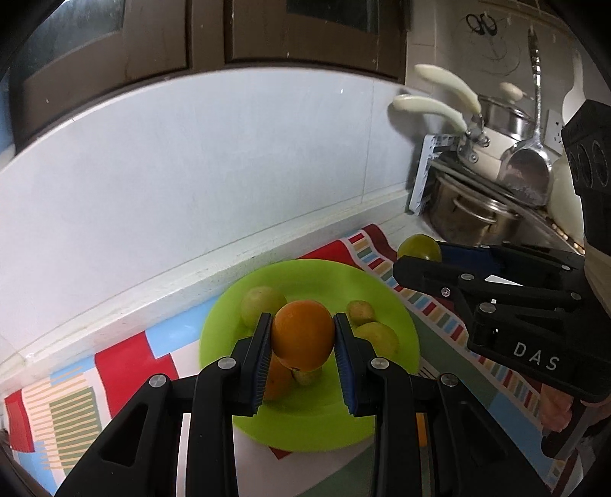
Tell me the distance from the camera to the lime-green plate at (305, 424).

approx. 0.160 meters

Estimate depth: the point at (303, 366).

approx. 0.096 meters

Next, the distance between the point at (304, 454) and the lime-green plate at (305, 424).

approx. 0.030 meters

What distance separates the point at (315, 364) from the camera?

approx. 0.098 meters

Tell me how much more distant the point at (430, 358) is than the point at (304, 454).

approx. 0.064 meters

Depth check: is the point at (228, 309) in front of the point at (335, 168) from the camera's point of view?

yep

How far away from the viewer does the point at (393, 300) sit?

approx. 0.249 meters

